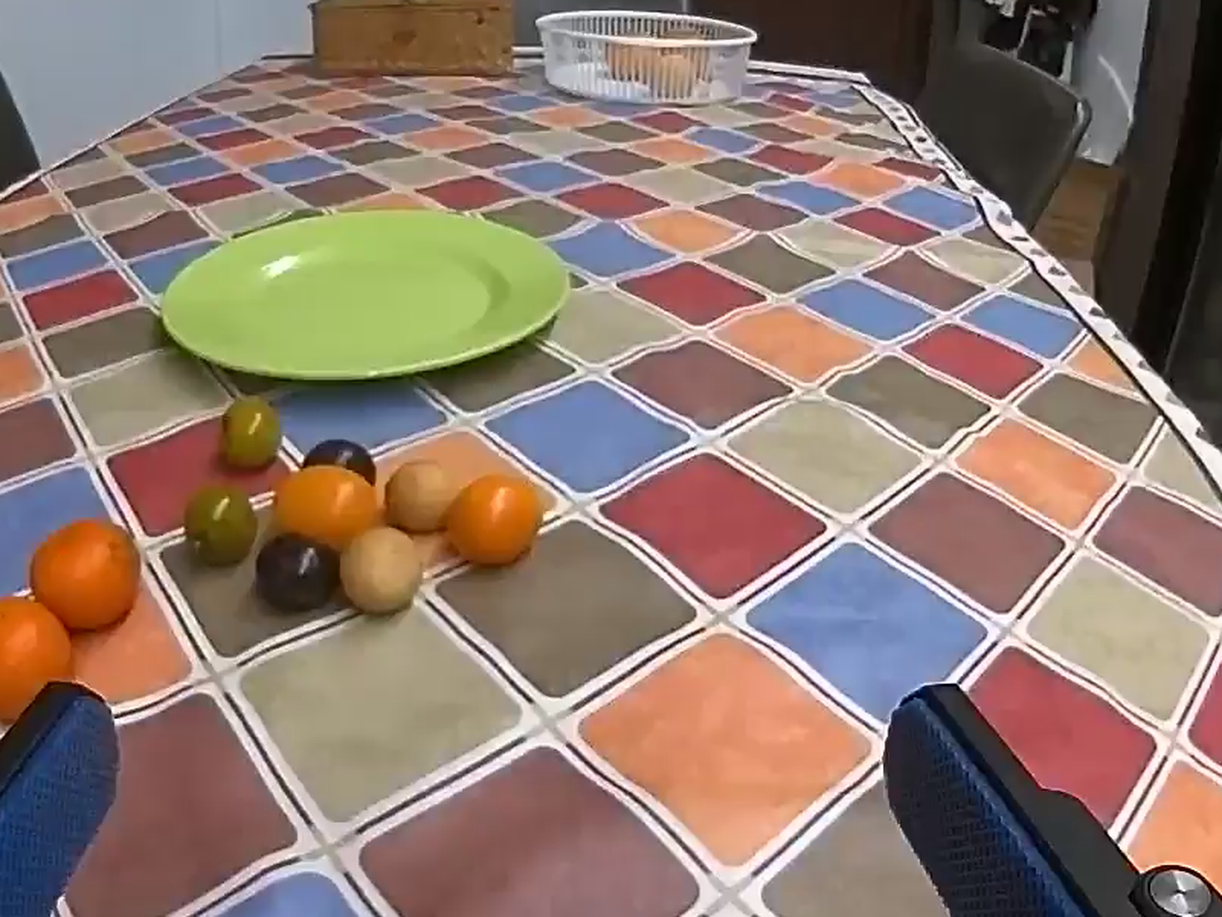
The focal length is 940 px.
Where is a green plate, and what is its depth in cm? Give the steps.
Position in the image: (330, 298)
Opposite edges: (163, 304), (568, 284)
Apparent size = √((568 − 163)² + (304 − 284)²) = 405 px
Actual size ≈ 22.1 cm
Depth = focal length × actual size ÷ apparent size = 940 × 22.1 ÷ 405 = 51.3 cm
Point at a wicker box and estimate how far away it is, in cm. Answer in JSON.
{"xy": [363, 29], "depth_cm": 112.2}
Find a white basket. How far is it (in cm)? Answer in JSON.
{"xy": [609, 57], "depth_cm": 100.0}
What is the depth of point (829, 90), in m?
1.122
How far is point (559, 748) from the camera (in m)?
0.263
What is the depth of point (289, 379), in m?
0.453
